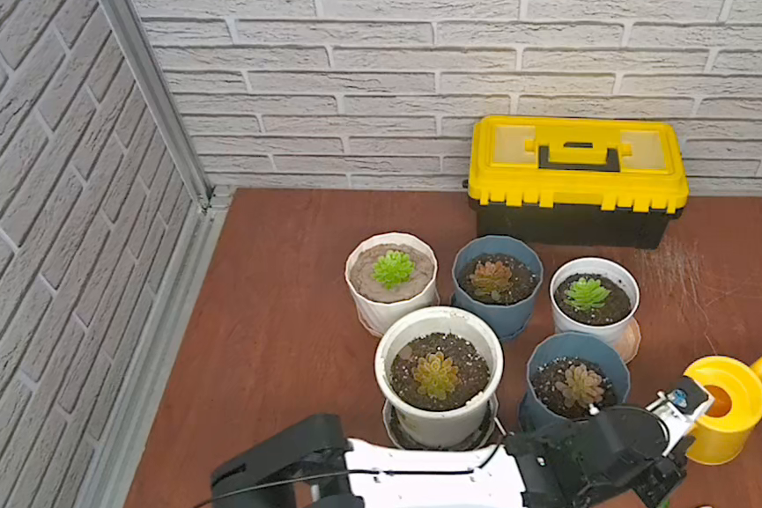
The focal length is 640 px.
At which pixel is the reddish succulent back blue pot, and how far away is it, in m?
(491, 278), 0.964 m
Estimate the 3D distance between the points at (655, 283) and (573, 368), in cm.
29.1
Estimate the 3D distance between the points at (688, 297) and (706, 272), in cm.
6.4
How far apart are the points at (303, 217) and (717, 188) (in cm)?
80.2
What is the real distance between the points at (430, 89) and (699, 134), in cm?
49.0
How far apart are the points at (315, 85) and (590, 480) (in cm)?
80.1
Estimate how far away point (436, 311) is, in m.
0.888
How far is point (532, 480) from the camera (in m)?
0.583
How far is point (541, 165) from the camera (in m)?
1.033
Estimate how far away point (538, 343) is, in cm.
87.6
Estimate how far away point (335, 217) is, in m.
1.192
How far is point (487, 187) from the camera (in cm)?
102.6
